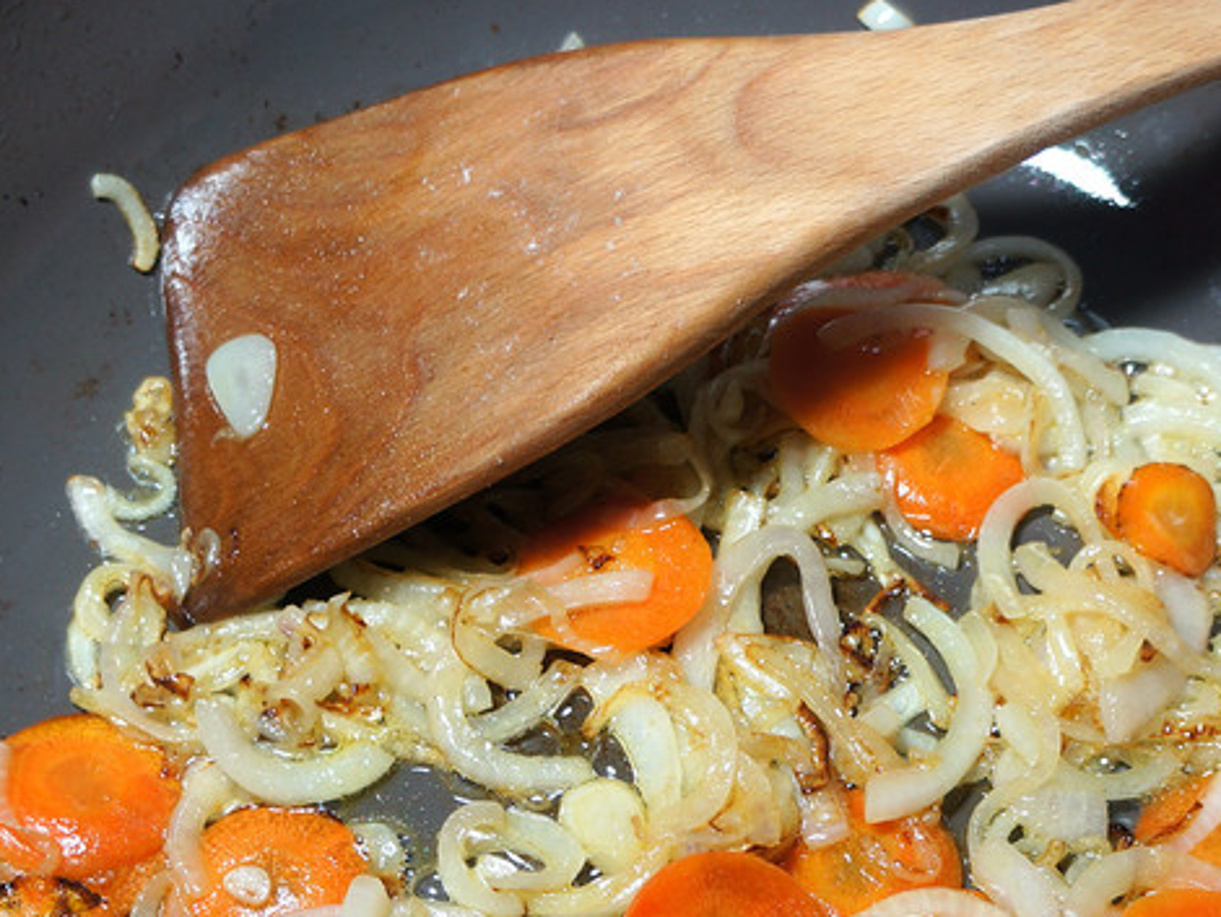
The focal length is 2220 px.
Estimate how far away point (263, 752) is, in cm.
33.6
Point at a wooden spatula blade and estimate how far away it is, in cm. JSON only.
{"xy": [440, 300], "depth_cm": 32.5}
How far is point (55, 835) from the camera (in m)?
0.327
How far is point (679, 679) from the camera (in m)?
0.338
